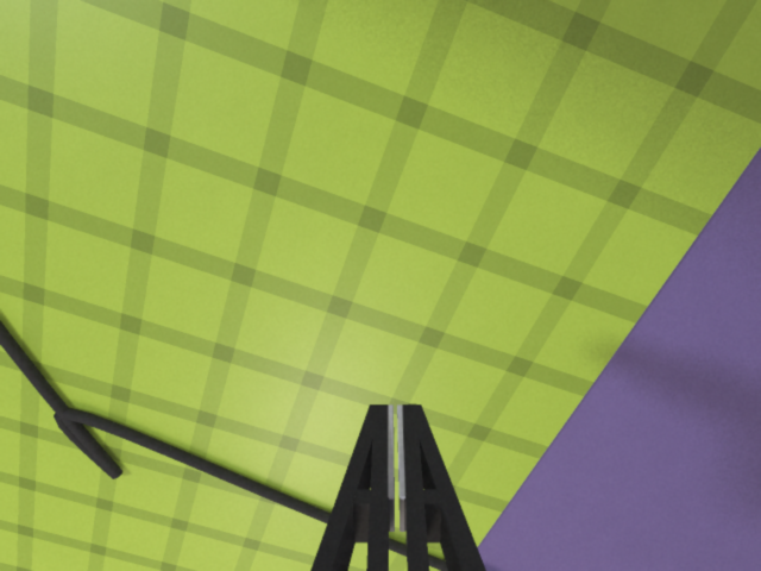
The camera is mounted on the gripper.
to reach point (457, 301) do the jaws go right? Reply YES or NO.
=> YES
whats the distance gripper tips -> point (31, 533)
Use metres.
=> That's about 0.280 m.
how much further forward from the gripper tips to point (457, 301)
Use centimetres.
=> Roughly 9.0 cm ahead of the tips.
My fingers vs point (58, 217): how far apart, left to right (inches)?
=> About 5.0 in to the left, I think.
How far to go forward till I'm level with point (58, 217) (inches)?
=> 3.7 in more.
